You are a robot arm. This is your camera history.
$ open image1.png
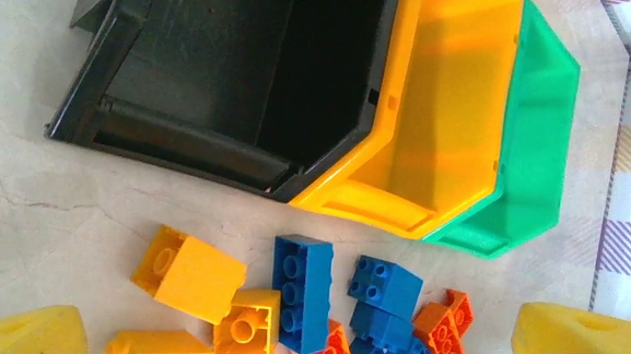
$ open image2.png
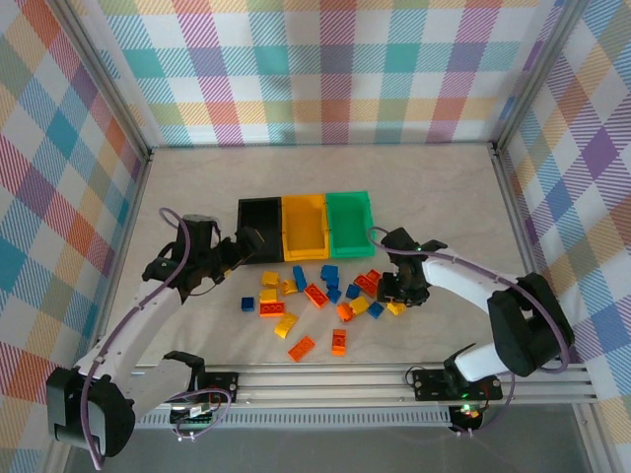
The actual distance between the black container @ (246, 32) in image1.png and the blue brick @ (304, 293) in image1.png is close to 6.0 inches.
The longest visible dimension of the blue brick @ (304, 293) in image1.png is 2.6 inches.
